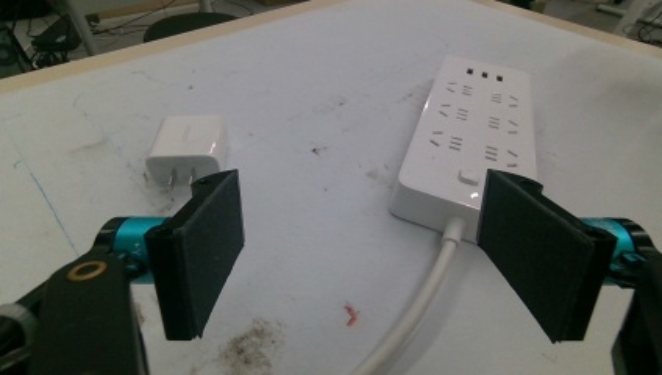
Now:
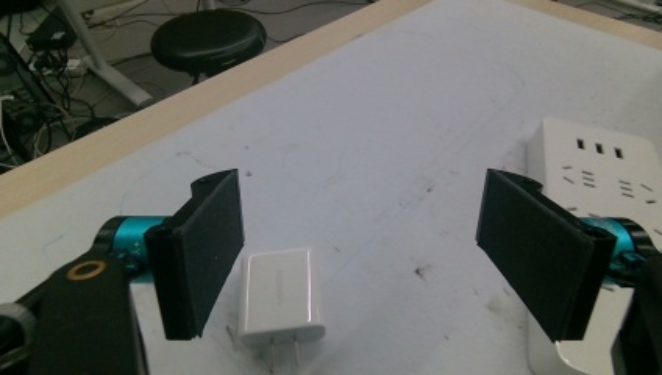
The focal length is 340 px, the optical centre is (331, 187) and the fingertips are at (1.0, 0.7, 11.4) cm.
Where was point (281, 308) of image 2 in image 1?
[185, 145]
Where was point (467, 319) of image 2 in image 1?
[347, 180]
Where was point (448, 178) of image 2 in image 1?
[360, 98]
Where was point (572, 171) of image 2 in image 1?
[455, 85]
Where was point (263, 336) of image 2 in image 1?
[166, 166]
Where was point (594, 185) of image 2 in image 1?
[470, 94]
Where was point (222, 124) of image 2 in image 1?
[177, 58]
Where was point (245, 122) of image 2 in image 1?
[197, 57]
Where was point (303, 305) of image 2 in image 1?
[203, 145]
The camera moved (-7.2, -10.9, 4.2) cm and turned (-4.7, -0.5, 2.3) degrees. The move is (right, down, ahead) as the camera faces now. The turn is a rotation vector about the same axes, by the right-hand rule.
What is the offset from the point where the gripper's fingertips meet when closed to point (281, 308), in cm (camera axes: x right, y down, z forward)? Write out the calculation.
In image 1: (185, 145)
Lens distortion: small
With the camera's turn undone = (185, 145) rotated by (4.7, 0.5, -2.3) degrees = (185, 122)
Parallax in y = 122 - 308 = -186 px
Pixels from centre = 122 - 187 = -65 px
Depth = (focal length × move down - pixels from centre × move ahead) / parallax = (340 × (-10.9) - (-65) × 4.2) / (-186) = (-3706 - (-273)) / (-186) = -3433 / (-186) = 18.5 cm
Right of the camera = (x - centre x) × depth / focal length = (281 - 331) × 18.5 / 340 = -2.7 cm
Down from the camera = (y - centre y) × depth / focal length = (308 - 187) × 18.5 / 340 = 6.6 cm
From the fingertips = (right, down, depth) - fingertips = (-2.7, 6.6, 18.5) - (1.0, 0.7, 11.4) = (-3.7, 5.9, 7.1) cm
Is that point where the fingertips would close? no
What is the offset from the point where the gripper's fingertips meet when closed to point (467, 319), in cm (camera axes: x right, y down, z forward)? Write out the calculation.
In image 1: (347, 180)
Lens distortion: small
With the camera's turn undone = (347, 180) rotated by (4.7, 0.5, -2.3) degrees = (349, 151)
Parallax in y = 151 - 319 = -168 px
Pixels from centre = 151 - 187 = -36 px
Depth = (focal length × move down - pixels from centre × move ahead) / parallax = (340 × (-10.9) - (-36) × 4.2) / (-168) = (-3706 - (-151.2)) / (-168) = -3554.8 / (-168) = 21.2 cm
Right of the camera = (x - centre x) × depth / focal length = (467 - 331) × 21.2 / 340 = 8.5 cm
Down from the camera = (y - centre y) × depth / focal length = (319 - 187) × 21.2 / 340 = 8.2 cm
From the fingertips = (right, down, depth) - fingertips = (8.5, 8.2, 21.2) - (1.0, 0.7, 11.4) = (7.5, 7.5, 9.8) cm
Is that point where the fingertips would close? no
